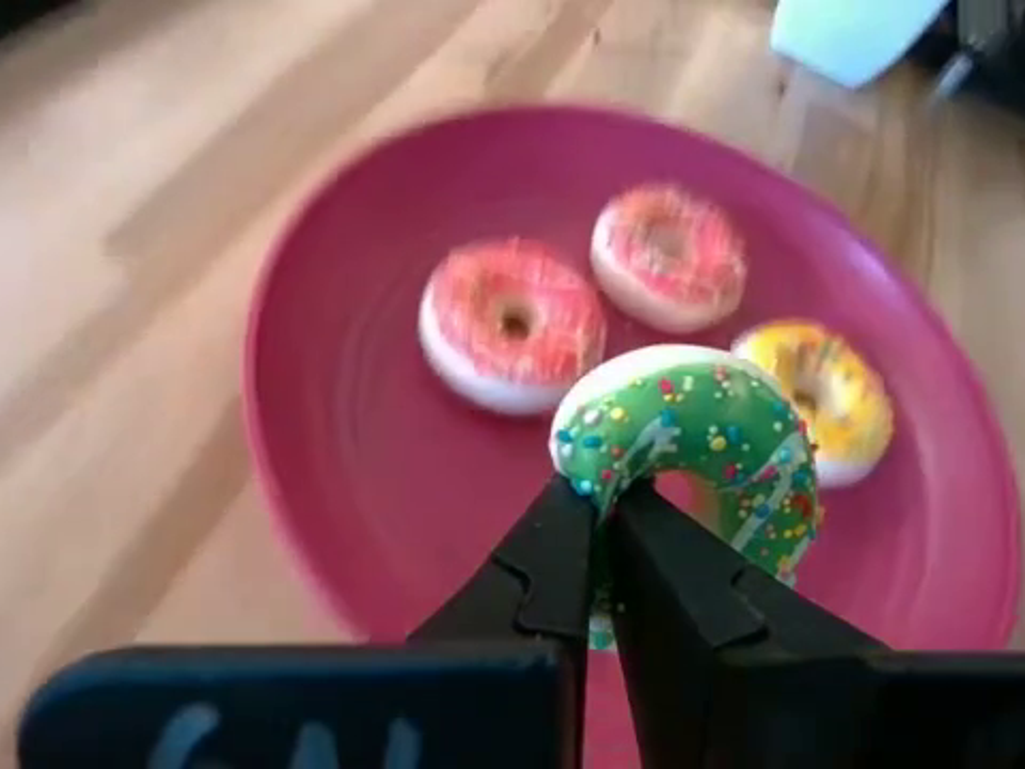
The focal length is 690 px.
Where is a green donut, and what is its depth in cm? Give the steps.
Location: (699, 445)
Edges: (566, 396), (814, 490)
Size in pixels = √((814 - 566)² + (490 - 396)²) = 265 px
True size ≈ 4.2 cm
Distance from the camera = focal length × true size / size in pixels = 690 × 4.2 / 265 = 10.9 cm
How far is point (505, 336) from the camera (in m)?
0.178
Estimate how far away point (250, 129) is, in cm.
22.2
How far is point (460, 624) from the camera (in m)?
0.061
